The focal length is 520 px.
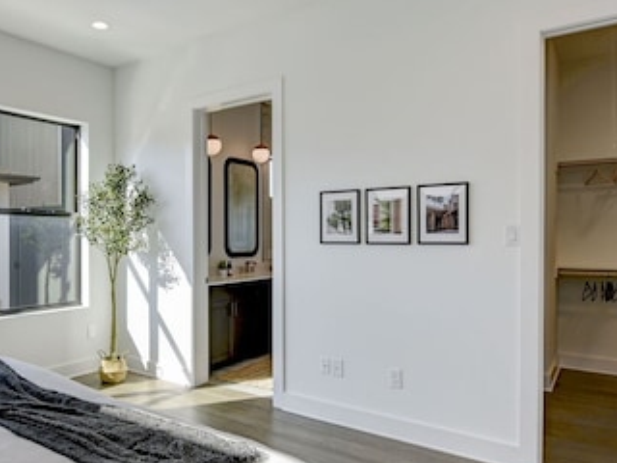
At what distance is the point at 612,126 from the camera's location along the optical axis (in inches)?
208

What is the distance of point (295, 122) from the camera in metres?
3.88

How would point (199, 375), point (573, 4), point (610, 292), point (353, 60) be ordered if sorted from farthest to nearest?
point (610, 292) > point (199, 375) > point (353, 60) > point (573, 4)

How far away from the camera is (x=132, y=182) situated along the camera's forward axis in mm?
4728

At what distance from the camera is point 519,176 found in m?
3.13

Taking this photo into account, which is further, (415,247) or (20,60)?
(20,60)

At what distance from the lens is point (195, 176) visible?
443 centimetres

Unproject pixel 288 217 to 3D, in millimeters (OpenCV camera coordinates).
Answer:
(-184, -106, 3918)

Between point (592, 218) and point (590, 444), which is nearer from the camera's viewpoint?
point (590, 444)

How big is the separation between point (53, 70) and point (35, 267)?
1.77 meters

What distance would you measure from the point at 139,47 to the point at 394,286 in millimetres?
2982

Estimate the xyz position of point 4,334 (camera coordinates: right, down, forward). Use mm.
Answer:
(-2516, 855, 3920)

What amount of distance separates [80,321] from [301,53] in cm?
308

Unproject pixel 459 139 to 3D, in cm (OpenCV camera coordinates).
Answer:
(87, -55, 331)

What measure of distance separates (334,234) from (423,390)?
3.81 feet

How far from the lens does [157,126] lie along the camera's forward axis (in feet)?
15.2

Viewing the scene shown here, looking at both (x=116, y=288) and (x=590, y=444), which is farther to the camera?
(x=116, y=288)

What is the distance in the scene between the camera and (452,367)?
3315 millimetres

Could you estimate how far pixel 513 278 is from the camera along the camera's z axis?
3141 mm

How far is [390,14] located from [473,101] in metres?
0.83

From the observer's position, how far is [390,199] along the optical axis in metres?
3.52

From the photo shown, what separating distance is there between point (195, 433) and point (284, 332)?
2195mm

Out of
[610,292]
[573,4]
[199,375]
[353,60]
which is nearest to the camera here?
[573,4]
